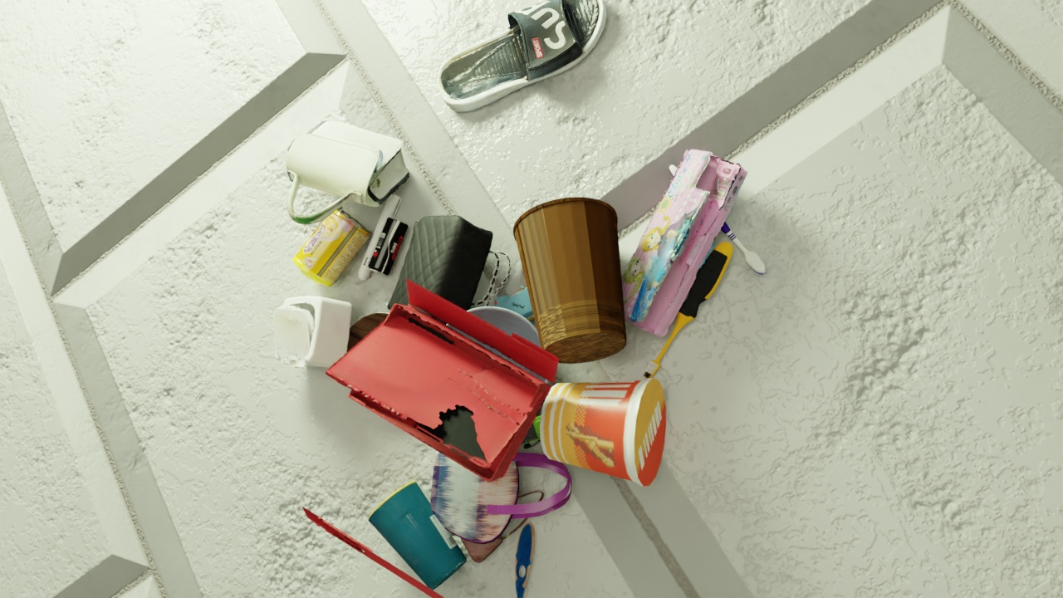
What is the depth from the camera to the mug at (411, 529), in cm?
97.6
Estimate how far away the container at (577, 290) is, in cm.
92.6
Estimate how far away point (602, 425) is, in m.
0.851
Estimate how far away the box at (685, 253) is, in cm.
93.3
